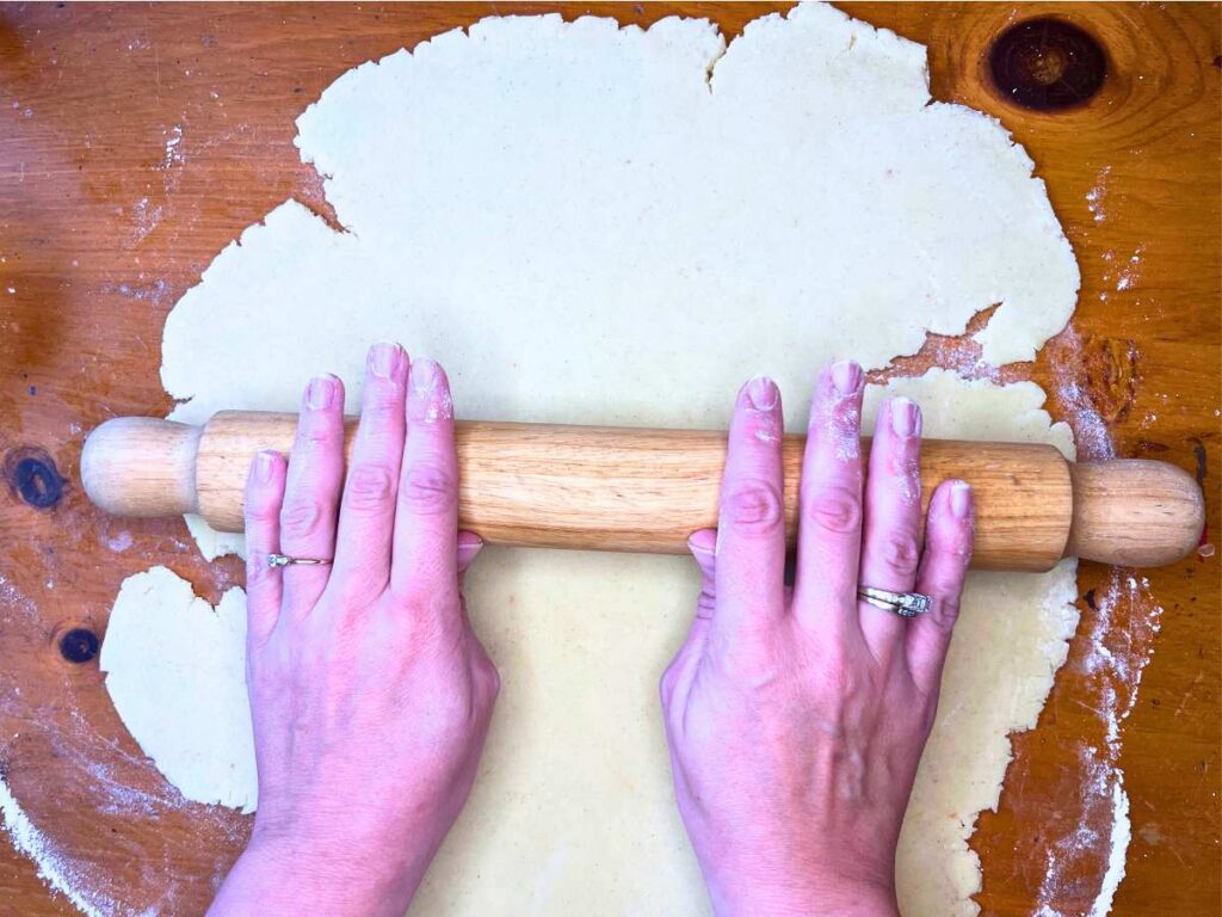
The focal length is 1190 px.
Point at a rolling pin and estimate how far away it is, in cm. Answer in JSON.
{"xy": [662, 488], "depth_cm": 42.4}
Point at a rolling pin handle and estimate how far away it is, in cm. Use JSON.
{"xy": [1134, 512], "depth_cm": 42.8}
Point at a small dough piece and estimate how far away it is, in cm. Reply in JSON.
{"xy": [184, 683], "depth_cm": 48.5}
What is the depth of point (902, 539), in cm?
42.3
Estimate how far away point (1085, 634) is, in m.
0.469
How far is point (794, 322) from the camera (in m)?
0.471
